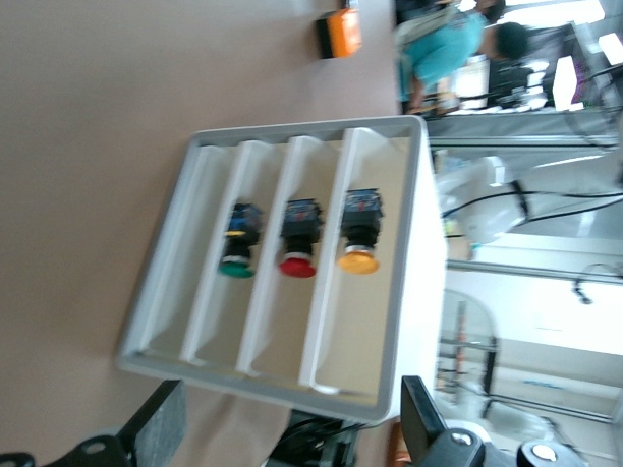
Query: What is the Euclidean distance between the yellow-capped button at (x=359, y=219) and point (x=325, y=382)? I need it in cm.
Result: 15.1 centimetres
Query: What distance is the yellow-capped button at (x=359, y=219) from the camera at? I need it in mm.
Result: 375 millimetres
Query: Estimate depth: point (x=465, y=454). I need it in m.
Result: 0.098 metres
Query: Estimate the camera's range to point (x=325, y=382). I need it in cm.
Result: 34.4 centimetres
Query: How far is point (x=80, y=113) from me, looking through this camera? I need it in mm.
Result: 367 millimetres
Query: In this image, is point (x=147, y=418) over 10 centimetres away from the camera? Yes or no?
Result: Yes
